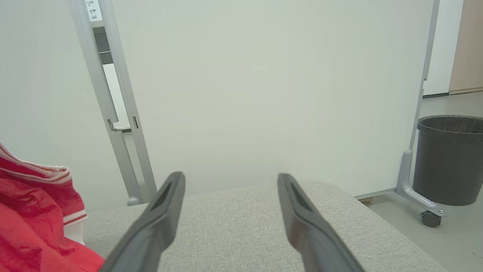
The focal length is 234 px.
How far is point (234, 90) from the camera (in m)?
0.703
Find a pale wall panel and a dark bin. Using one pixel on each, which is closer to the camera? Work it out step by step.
Pale wall panel: pixel (275, 61), depth ≈ 69.6 cm
Dark bin: pixel (460, 156), depth ≈ 81.3 cm
Depths: 69.6 < 81.3
Answer: pale wall panel
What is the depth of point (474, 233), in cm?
77.9
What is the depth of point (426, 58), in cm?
76.6
